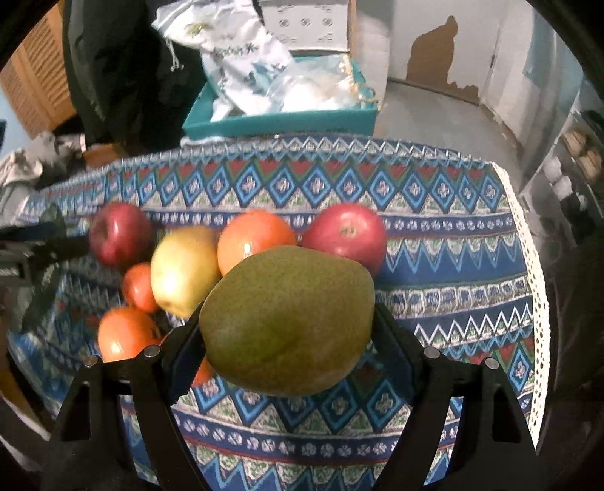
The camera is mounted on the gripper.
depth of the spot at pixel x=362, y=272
About 0.105 m.
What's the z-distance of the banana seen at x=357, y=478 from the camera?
I'd need a view that shows the banana, and this one doesn't.
